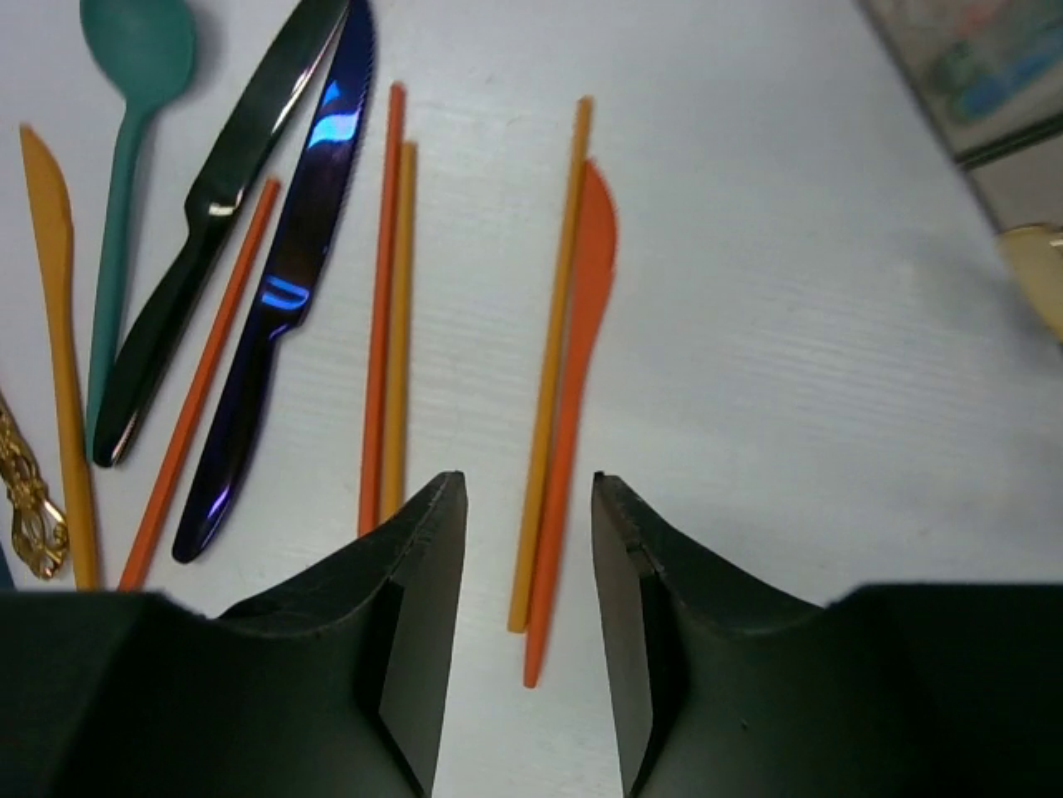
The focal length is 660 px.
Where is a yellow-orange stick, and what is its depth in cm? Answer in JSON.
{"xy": [552, 333], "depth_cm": 22.7}
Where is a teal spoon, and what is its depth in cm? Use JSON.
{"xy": [135, 68], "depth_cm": 21.9}
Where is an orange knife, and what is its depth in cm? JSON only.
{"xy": [580, 356], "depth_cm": 22.8}
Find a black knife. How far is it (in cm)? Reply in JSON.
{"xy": [208, 241], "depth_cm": 23.1}
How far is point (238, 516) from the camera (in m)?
0.246
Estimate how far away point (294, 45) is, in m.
0.220
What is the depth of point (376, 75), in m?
0.222
